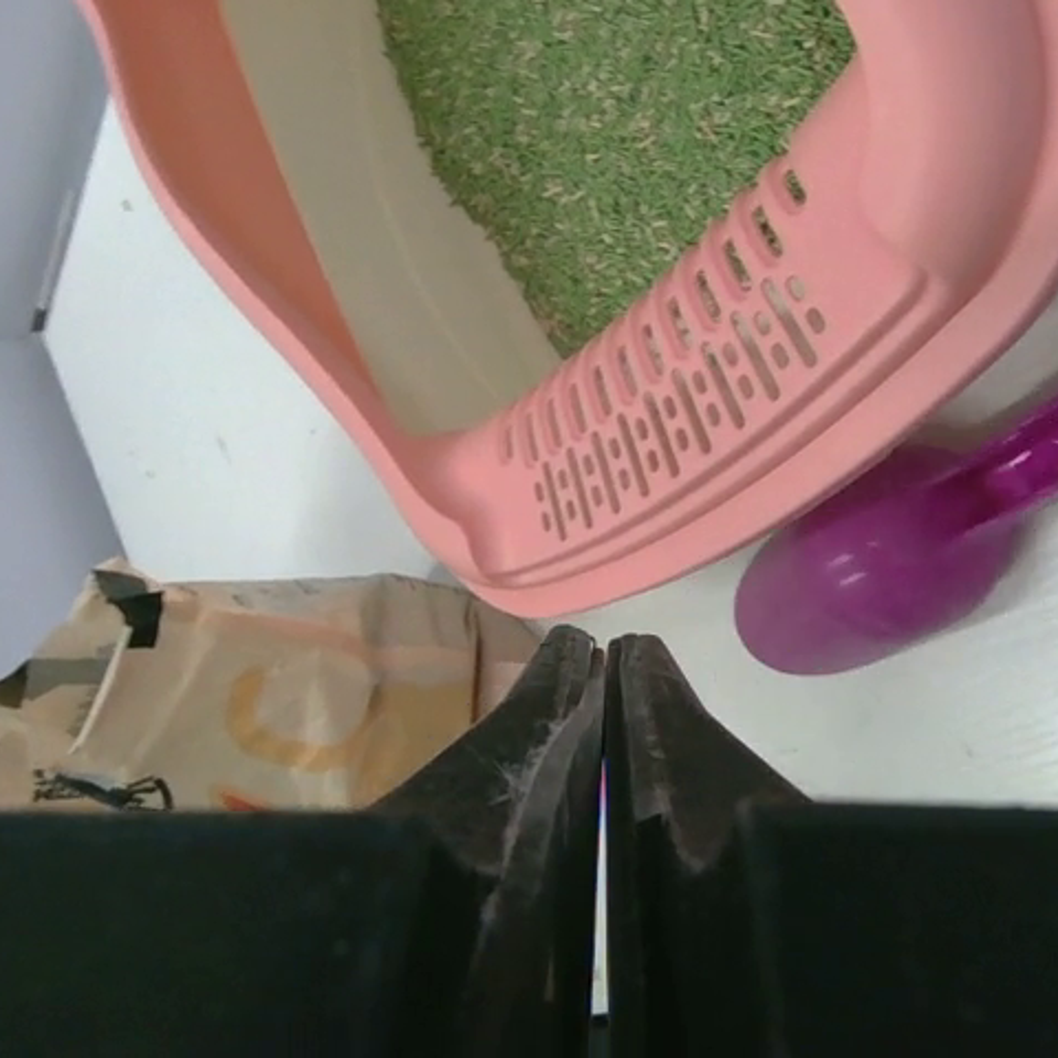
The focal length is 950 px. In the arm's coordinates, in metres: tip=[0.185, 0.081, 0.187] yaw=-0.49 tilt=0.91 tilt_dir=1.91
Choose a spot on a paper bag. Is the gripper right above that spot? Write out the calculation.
Paper bag: at (210, 695)
Spot straight below the gripper: (1029, 455)
Offset right in the image ≈ -0.242 m
Offset up in the image ≈ -0.112 m
Image right, in the arm's axes = (cos(yaw), sin(yaw)) = (cos(-0.49), sin(-0.49)) = (0.882, -0.471)
Image up, in the arm's axes = (-sin(yaw), cos(yaw)) = (0.471, 0.882)
Move = offset right × image right + offset up × image up = -0.242 × (0.882, -0.471) + (-0.112) × (0.471, 0.882) = (-0.266, 0.015) m
New position = tip + move = (0.185, 0.081) + (-0.266, 0.015) = (-0.081, 0.096) m
Distance to move = √((-0.266)² + 0.015²) = 0.266 m
Lined up (within 0.02 m)? 0.266 ≥ 0.02, so no
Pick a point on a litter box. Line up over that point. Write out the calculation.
Litter box: at (585, 472)
Spot straight below the gripper: (1029, 455)
Offset right in the image ≈ -0.101 m
Offset up in the image ≈ -0.010 m
Image right, in the arm's axes = (cos(yaw), sin(yaw)) = (cos(-0.49), sin(-0.49)) = (0.882, -0.471)
Image up, in the arm's axes = (-sin(yaw), cos(yaw)) = (0.471, 0.882)
Move = offset right × image right + offset up × image up = -0.101 × (0.882, -0.471) + (-0.010) × (0.471, 0.882) = (-0.094, 0.039) m
New position = tip + move = (0.185, 0.081) + (-0.094, 0.039) = (0.091, 0.120) m
Distance to move = √((-0.094)² + 0.039²) = 0.102 m
Lined up already (within 0.02 m)? 0.102 ≥ 0.02, so no
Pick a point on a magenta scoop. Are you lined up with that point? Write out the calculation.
Magenta scoop: at (891, 560)
Spot straight below the gripper: (1029, 455)
Offset right in the image ≈ -0.026 m
Offset up in the image ≈ -0.032 m
Image right, in the arm's axes = (cos(yaw), sin(yaw)) = (cos(-0.49), sin(-0.49)) = (0.882, -0.471)
Image up, in the arm's axes = (-sin(yaw), cos(yaw)) = (0.471, 0.882)
Move = offset right × image right + offset up × image up = -0.026 × (0.882, -0.471) + (-0.032) × (0.471, 0.882) = (-0.038, -0.016) m
New position = tip + move = (0.185, 0.081) + (-0.038, -0.016) = (0.147, 0.065) m
Distance to move = √((-0.038)² + (-0.016)²) = 0.041 m
Lined up (within 0.02 m)? 0.041 ≥ 0.02, so no
